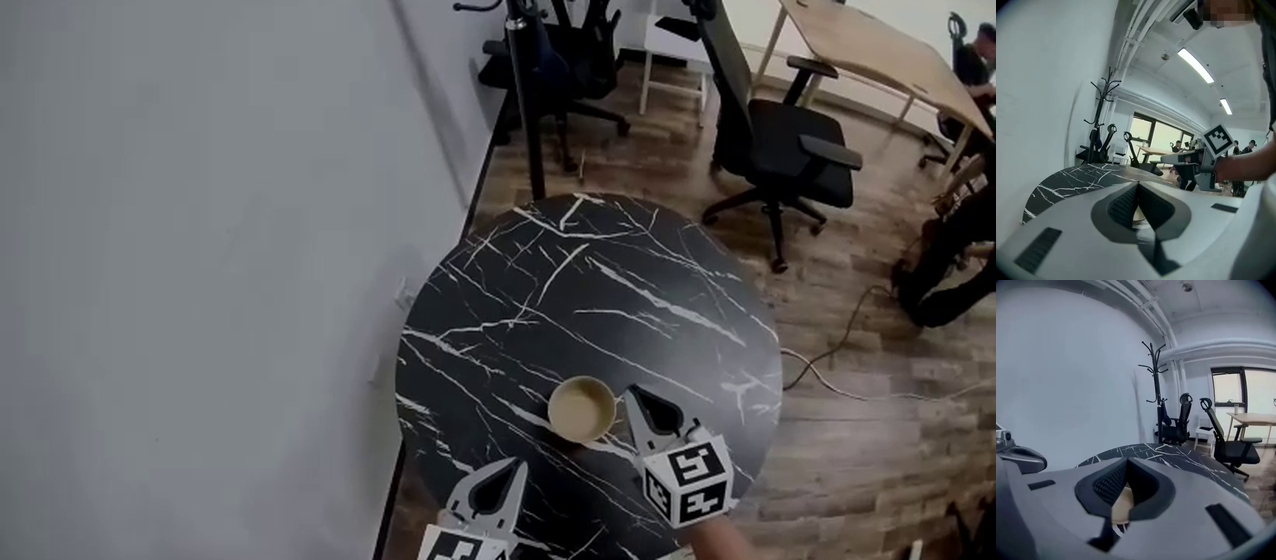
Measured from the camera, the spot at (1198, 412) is 169 centimeters away.
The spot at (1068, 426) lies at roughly 51 centimeters from the camera.
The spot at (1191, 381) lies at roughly 165 centimeters from the camera.
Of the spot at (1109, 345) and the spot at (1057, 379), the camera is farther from the spot at (1109, 345).
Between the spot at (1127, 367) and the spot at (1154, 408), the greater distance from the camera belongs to the spot at (1154, 408).
